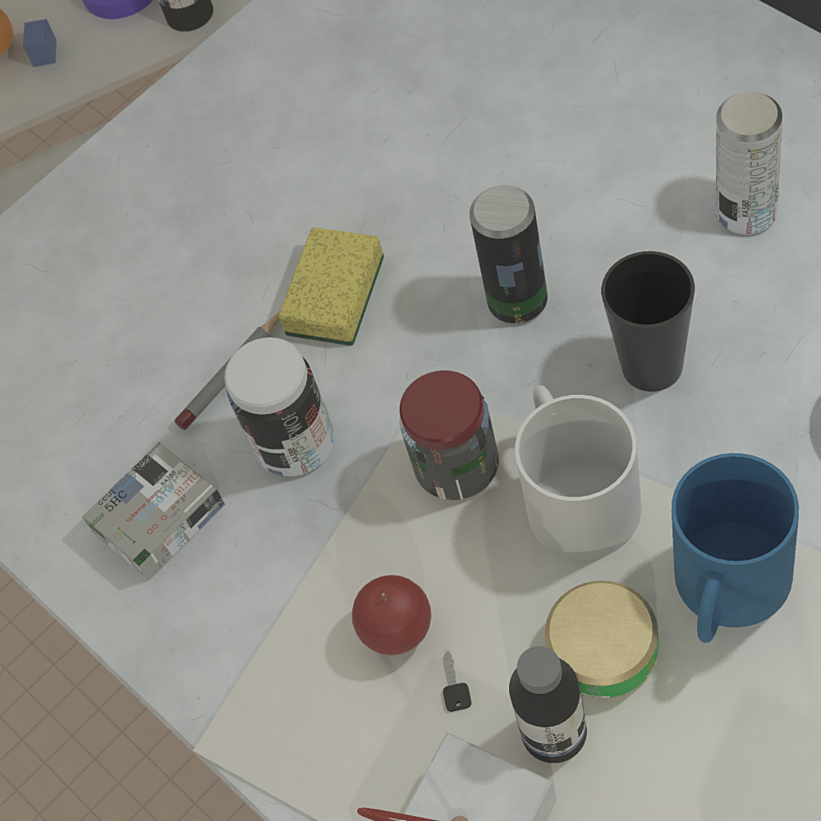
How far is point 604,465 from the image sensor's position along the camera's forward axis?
137.2 cm

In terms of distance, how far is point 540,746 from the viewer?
1.228 meters

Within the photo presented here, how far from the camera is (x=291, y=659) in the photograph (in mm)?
1331

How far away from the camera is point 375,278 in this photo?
1.506 metres

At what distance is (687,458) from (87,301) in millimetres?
568

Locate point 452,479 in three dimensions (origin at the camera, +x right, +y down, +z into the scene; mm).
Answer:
(34, 55, 1345)

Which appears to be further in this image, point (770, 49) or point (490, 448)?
point (770, 49)

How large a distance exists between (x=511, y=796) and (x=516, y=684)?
85mm

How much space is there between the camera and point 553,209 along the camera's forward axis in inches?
59.79

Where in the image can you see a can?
[748, 162]

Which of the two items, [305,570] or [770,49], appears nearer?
[305,570]

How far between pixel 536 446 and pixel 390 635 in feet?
0.622

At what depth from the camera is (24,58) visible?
206.7 centimetres

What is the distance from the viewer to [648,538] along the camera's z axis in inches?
52.63

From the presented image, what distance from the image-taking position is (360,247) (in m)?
1.492

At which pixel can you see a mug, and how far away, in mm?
(579,465), 1375 mm

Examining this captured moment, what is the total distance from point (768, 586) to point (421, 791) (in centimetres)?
29.3

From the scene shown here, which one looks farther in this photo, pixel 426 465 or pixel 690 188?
pixel 690 188

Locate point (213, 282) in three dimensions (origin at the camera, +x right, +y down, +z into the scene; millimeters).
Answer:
(-179, -117, 1536)
